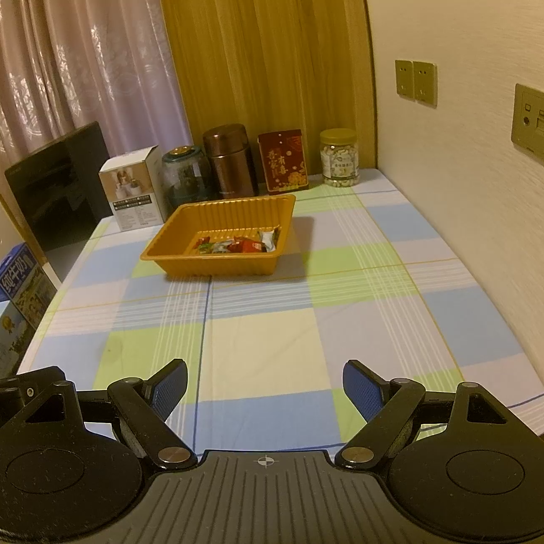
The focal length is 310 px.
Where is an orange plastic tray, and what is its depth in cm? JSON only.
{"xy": [220, 219], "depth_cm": 69.4}
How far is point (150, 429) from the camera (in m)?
0.065
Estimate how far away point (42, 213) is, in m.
0.910
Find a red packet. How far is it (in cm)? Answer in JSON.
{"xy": [281, 150], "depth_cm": 71.4}
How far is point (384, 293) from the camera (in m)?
0.481
